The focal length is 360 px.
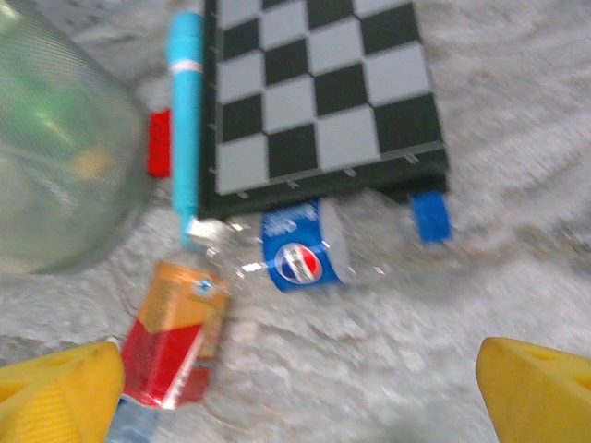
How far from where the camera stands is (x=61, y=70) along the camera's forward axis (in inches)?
10.43

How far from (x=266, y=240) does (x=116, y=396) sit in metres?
0.142

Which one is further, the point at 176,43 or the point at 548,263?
the point at 176,43

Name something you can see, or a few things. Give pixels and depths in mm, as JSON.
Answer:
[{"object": "black-and-white checkerboard", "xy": [314, 92], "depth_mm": 265}, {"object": "blue-capped bottle", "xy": [319, 249], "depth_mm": 213}]

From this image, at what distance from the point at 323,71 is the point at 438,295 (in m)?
0.179

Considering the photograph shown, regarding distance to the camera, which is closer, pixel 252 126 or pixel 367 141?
pixel 367 141

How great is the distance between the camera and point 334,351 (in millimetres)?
249

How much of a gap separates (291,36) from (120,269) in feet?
0.847

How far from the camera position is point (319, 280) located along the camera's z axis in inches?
8.81

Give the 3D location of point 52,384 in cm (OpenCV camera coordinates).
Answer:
(-4.7, 3.1, 6.9)

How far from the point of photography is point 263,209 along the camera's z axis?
0.835 ft

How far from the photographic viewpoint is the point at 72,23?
0.503 meters

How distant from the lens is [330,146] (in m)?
0.247

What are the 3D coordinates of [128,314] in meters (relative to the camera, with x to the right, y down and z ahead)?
(-0.151, 0.083, 0.322)

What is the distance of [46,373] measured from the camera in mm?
73

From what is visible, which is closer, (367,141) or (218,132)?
(367,141)

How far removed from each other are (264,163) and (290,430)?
18.7 cm

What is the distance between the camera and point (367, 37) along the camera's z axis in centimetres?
26.1
